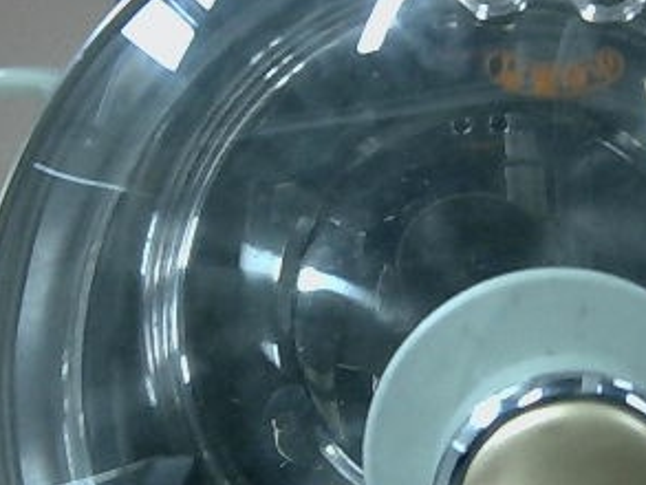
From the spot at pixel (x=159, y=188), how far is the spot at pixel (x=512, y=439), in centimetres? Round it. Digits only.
10
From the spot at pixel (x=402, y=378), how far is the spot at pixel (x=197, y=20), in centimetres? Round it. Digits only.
9
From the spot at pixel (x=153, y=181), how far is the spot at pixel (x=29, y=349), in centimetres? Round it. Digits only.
4
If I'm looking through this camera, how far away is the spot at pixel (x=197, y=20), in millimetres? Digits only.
212
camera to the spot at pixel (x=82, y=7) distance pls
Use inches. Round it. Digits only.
14
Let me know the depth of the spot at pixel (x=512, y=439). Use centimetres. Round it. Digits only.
16
